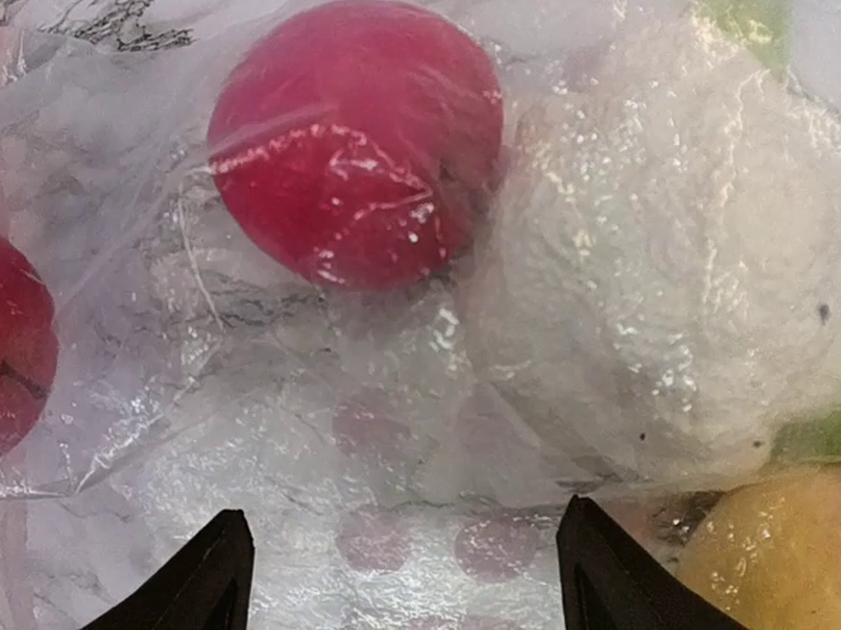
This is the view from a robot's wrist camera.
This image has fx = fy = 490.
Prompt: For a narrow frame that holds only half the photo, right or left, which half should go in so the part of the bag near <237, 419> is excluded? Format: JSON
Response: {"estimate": "right"}

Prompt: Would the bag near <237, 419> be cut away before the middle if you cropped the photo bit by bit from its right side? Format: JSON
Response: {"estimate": "no"}

